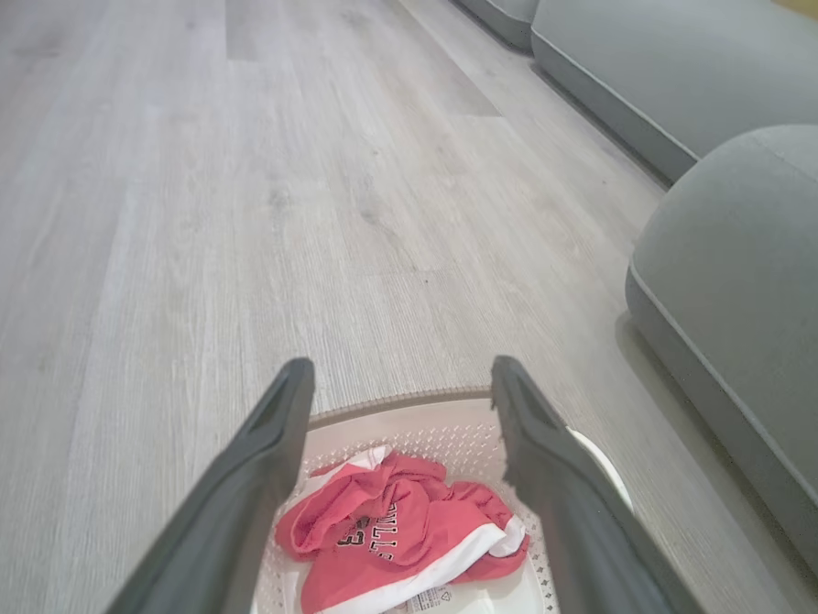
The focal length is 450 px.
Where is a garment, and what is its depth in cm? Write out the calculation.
Location: (396, 532)
Edges: (297, 560), (494, 493)
Size in pixels = √((494 − 297)² + (560 − 493)²) = 208 px
Physical size ≈ 21.1 cm
Distance = focal length × physical size ÷ size in pixels = 450 × 21.1 ÷ 208 = 45.6 cm
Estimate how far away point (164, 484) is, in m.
0.48
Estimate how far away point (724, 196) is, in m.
0.53
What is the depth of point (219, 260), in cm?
72.2
